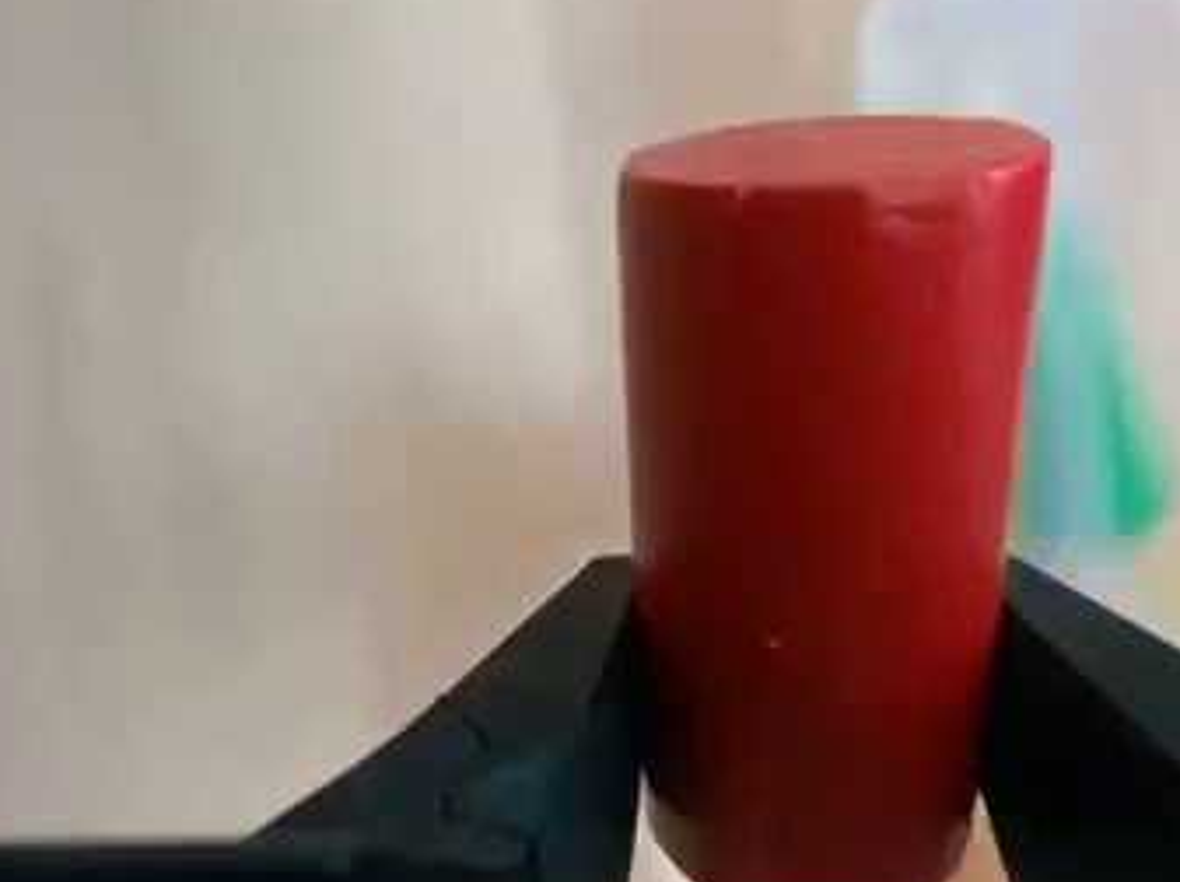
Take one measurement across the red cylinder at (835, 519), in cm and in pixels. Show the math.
Actual size ≈ 2.9 cm
Edges: (632, 519), (1010, 519)
Apparent size = 1010 - 632 = 378 px
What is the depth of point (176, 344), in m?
0.199
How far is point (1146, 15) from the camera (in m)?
0.243
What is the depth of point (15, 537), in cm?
19.3
